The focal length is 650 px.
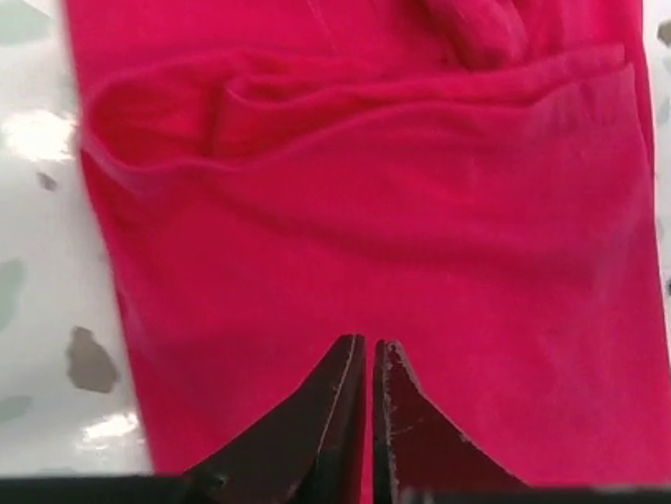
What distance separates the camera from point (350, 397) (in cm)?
10.6

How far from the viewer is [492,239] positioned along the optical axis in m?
0.229

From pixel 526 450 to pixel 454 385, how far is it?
45 mm

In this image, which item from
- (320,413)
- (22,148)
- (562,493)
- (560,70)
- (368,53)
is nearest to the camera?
(562,493)

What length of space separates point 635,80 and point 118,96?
0.655ft

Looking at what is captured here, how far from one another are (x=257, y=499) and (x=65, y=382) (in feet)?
0.478

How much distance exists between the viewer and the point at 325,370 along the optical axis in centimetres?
11.9

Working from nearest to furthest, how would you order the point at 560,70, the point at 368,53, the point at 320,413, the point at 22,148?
the point at 320,413, the point at 22,148, the point at 368,53, the point at 560,70

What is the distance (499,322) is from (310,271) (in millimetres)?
78

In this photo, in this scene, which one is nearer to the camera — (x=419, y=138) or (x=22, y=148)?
(x=22, y=148)

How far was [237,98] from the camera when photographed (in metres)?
0.184

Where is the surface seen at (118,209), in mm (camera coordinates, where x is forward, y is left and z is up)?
(187, 60, 12)

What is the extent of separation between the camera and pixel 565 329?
9.79 inches

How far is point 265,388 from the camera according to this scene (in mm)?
204

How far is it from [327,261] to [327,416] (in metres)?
0.114

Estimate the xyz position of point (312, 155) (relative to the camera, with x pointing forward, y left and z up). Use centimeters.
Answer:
(19.8, 0.7, 2.9)

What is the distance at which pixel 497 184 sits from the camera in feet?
0.746

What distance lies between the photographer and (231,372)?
200 millimetres

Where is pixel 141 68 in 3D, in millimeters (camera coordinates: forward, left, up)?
(185, 53, 51)

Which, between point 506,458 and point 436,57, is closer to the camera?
point 436,57

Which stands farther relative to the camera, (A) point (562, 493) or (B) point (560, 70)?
(B) point (560, 70)

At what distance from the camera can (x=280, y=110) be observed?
0.189 m

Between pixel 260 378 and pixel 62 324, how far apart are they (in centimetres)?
5.9
